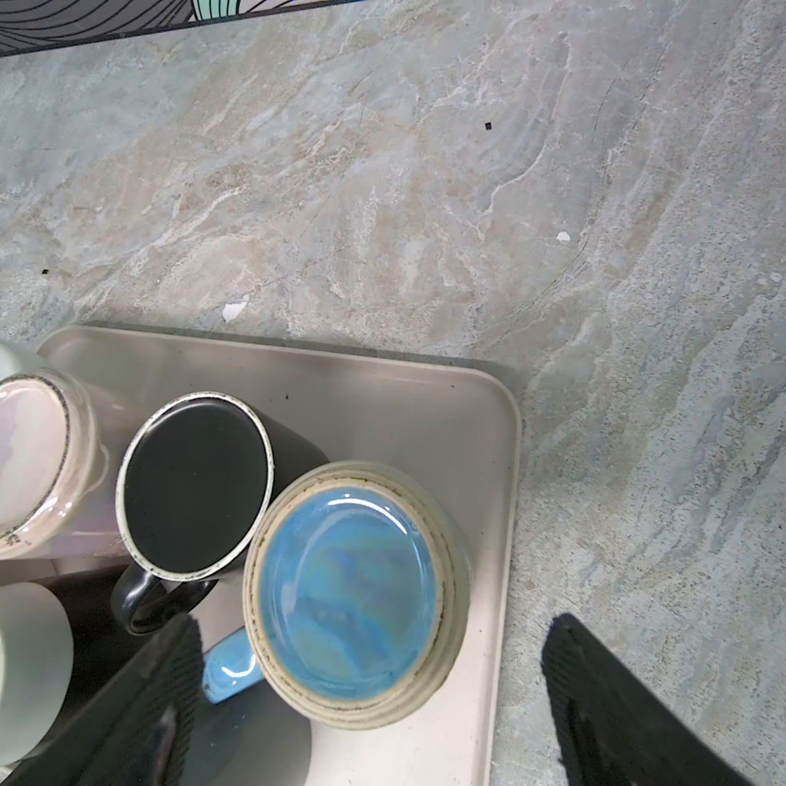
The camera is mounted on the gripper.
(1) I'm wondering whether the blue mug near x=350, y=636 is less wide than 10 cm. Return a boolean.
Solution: True
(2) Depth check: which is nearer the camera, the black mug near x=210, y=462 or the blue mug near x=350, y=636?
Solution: The blue mug
